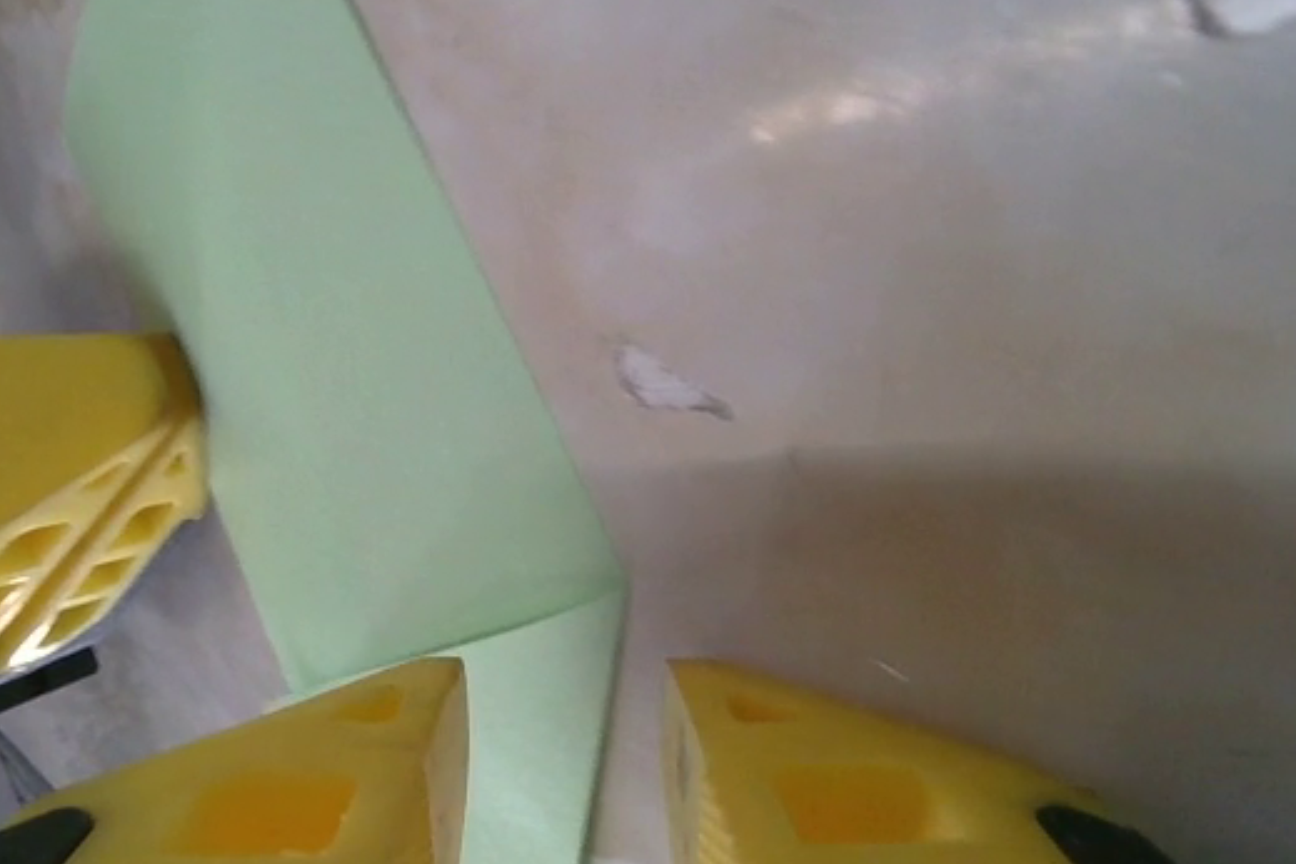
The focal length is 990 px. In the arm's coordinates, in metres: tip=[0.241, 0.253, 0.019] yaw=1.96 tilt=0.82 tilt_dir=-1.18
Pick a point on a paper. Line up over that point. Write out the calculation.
Paper: at (405, 510)
Going straight down, the gripper lands at: (641, 650)
Error right in the picture: about -0.039 m
Error up in the picture: about -0.003 m
Picture right, in the arm's axes = (cos(yaw), sin(yaw)) = (cos(1.96), sin(1.96)) = (-0.379, 0.925)
Picture up, in the arm's axes = (-sin(yaw), cos(yaw)) = (-0.925, -0.379)
Move = error right * picture right + error up * picture up = -0.039 * (-0.379, 0.925) + (-0.003) * (-0.925, -0.379) = (0.018, -0.035) m
Target = tip + move = (0.241, 0.253) + (0.018, -0.035) = (0.259, 0.218) m
Distance to move = sqrt(0.018^2 + (-0.035)^2) = 0.039 m
Lined up already (within 0.02 m)? 0.039 >= 0.02, so no
